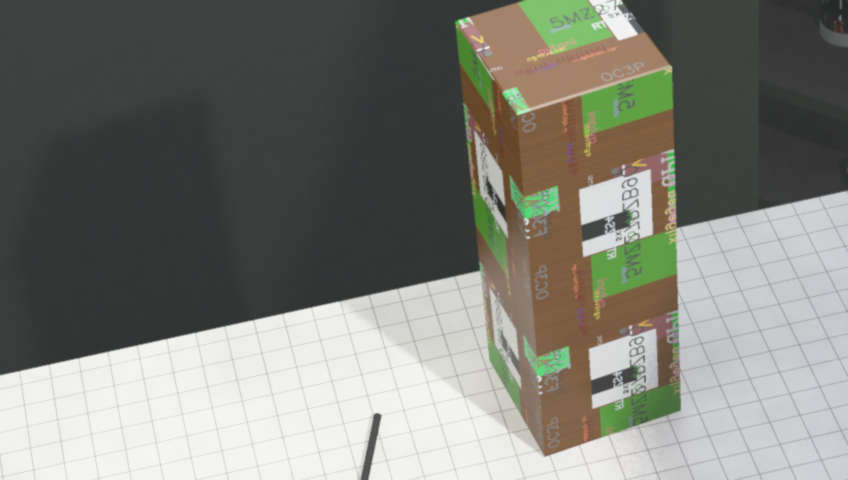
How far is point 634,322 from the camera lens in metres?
1.09

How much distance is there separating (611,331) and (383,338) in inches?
5.75

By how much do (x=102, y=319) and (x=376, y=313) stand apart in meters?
0.46

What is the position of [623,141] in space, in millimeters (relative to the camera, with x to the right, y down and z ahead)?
(82, -41, 1020)

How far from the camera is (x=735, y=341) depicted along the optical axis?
3.838 feet

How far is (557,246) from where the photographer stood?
1044 millimetres

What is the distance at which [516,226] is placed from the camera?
1.04 meters

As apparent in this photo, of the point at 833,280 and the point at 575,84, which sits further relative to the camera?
the point at 833,280

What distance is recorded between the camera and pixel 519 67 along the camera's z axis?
1011 millimetres

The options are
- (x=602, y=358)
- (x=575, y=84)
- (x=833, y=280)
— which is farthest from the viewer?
(x=833, y=280)

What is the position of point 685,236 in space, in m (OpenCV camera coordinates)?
(0.130, -0.002, 1.227)

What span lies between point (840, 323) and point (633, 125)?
0.692 feet

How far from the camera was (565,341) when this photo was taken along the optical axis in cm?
108.2

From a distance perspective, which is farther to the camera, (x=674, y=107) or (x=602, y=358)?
(x=674, y=107)

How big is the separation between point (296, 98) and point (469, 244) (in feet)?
0.60

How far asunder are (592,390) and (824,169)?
51.86 inches

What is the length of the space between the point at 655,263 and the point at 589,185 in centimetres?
6.3

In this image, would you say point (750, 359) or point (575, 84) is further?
point (750, 359)

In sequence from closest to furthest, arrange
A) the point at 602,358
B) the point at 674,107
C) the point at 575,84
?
the point at 575,84, the point at 602,358, the point at 674,107

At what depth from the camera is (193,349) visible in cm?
119.8

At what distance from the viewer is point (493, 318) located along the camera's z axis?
1.14 metres

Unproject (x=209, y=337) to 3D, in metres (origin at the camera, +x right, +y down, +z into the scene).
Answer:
(-0.105, 0.048, 1.204)

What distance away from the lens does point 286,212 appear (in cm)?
160.0
